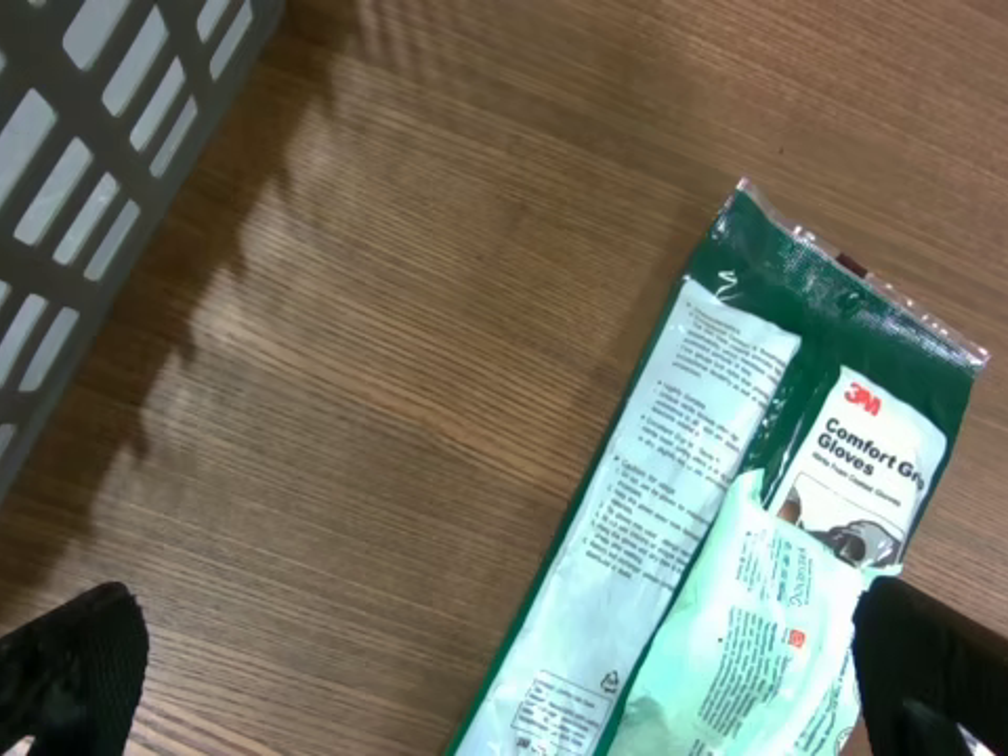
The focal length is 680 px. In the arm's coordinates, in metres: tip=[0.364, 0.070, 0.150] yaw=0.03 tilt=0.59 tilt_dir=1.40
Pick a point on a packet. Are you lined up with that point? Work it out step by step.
Packet: at (778, 339)
Spot straight below the gripper: (440, 523)
Offset right in the picture ≈ 0.131 m
Offset up in the picture ≈ 0.072 m
Picture right, in the arm's axes = (cos(yaw), sin(yaw)) = (cos(0.03), sin(0.03)) = (1.000, 0.030)
Picture up, in the arm's axes = (-sin(yaw), cos(yaw)) = (-0.030, 1.000)
Move = offset right · picture right + offset up · picture up = 0.131 · (1.000, 0.030) + 0.072 · (-0.030, 1.000) = (0.129, 0.076) m
New position = tip + move = (0.364, 0.070) + (0.129, 0.076) = (0.493, 0.146) m
Distance to move = √(0.129² + 0.076²) = 0.150 m
Lined up (within 0.02 m)? 0.150 ≥ 0.02, so no
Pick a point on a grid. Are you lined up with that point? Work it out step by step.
Grid: at (26, 112)
Spot straight below the gripper: (440, 523)
Offset right in the picture ≈ -0.089 m
Offset up in the picture ≈ 0.090 m
Picture right, in the arm's axes = (cos(yaw), sin(yaw)) = (cos(0.03), sin(0.03)) = (1.000, 0.030)
Picture up, in the arm's axes = (-sin(yaw), cos(yaw)) = (-0.030, 1.000)
Move = offset right · picture right + offset up · picture up = -0.089 · (1.000, 0.030) + 0.090 · (-0.030, 1.000) = (-0.092, 0.087) m
New position = tip + move = (0.364, 0.070) + (-0.092, 0.087) = (0.272, 0.157) m
Distance to move = √((-0.092)² + 0.087²) = 0.127 m
Lined up (within 0.02 m)? 0.127 ≥ 0.02, so no
